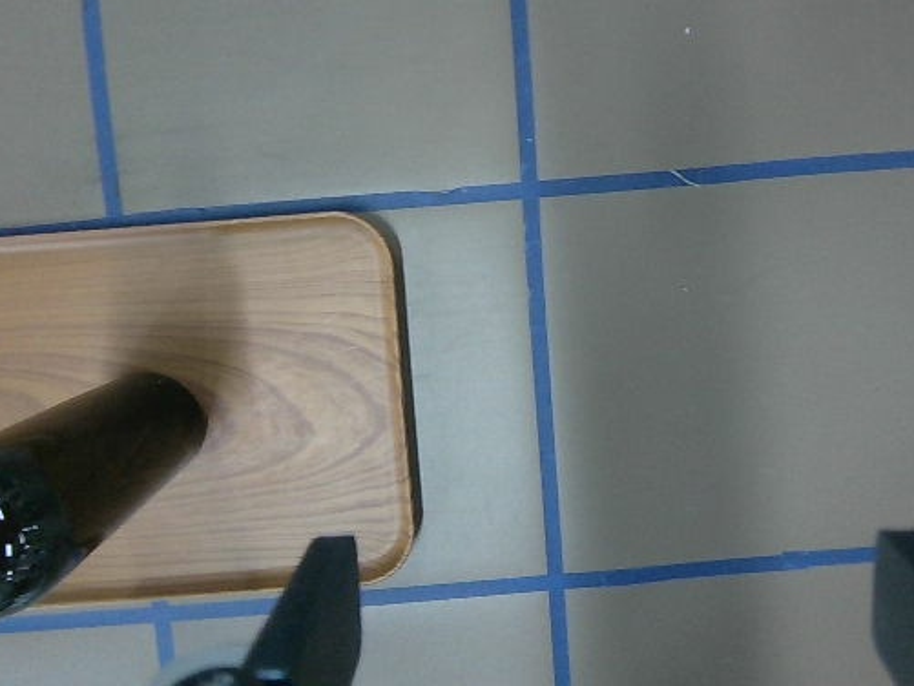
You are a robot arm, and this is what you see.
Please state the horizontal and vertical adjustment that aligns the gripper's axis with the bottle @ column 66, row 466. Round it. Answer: Shift 22cm left and 6cm down.
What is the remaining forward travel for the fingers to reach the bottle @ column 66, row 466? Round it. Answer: About 19cm, forward only.
